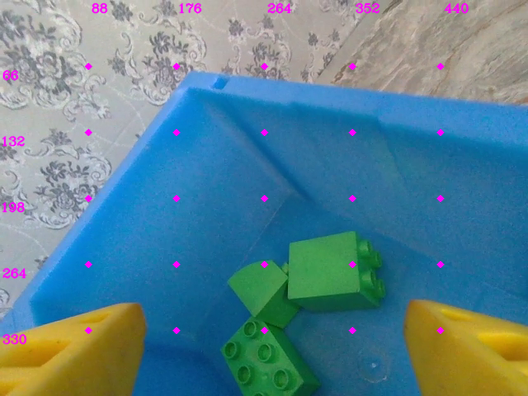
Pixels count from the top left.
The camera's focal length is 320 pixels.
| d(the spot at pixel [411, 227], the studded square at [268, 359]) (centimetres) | 9.8 |
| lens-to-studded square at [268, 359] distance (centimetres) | 16.5 |
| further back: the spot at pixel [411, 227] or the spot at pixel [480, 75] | spot at pixel [480, 75] |
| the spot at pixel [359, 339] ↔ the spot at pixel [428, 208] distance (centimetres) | 8.0 |
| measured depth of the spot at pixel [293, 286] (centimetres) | 17.0 |
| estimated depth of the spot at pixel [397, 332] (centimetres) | 16.0 |
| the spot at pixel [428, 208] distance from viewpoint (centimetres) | 13.3 |
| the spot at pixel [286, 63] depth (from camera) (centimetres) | 30.1 |
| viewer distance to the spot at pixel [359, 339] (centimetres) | 16.8 |
